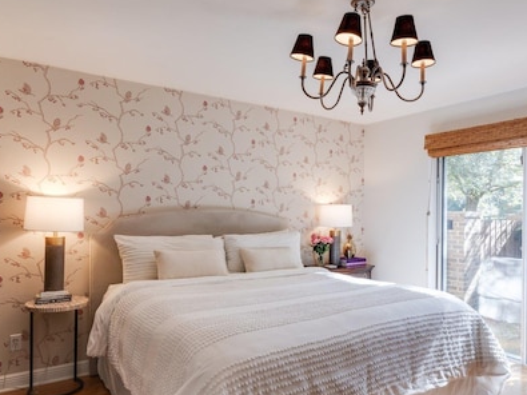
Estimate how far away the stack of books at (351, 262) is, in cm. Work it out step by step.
Edge pixels: (340, 263), (366, 261)
Real size ≈ 29.1 cm
Size in pixels = √((366 − 340)² + (263 − 261)²) = 26 px
Focal length ≈ 410 px
Distance = focal length × real size / size in pixels = 410 × 29.1 / 26 = 458.9 cm
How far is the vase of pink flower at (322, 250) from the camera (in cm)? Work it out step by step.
Edge pixels: (320, 232), (321, 265)
Real size ≈ 35.3 cm
Size in pixels = √((321 − 320)² + (265 − 232)²) = 33 px
Distance = focal length × real size / size in pixels = 410 × 35.3 / 33 = 438.6 cm
